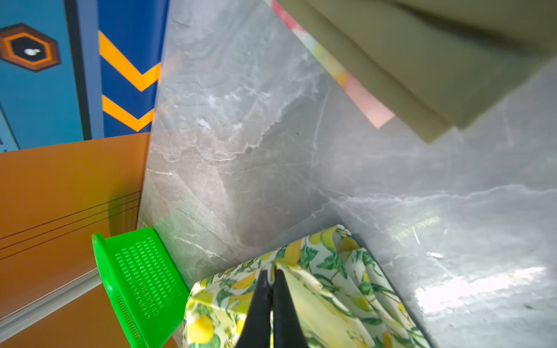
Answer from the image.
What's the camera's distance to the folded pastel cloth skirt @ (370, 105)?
I'd say 11.5 cm.
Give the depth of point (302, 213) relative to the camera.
I'd say 17.6 cm.
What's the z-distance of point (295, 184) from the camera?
The camera is 17.2 cm from point (295, 184).
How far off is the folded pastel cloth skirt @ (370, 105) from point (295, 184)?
~8.3 cm
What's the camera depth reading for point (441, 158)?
The camera is 10.6 cm from point (441, 158).
